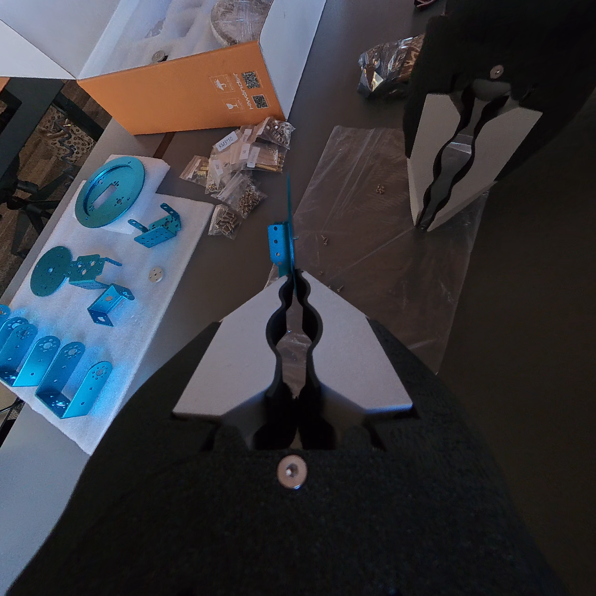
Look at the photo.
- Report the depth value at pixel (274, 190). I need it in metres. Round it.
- around 0.30 metres
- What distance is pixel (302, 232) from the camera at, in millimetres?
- around 273 millimetres
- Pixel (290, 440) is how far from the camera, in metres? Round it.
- around 0.22 metres
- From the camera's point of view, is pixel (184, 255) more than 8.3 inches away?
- yes
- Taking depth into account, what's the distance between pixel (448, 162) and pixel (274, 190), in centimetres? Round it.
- around 19 centimetres
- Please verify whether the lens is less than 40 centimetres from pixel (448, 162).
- yes
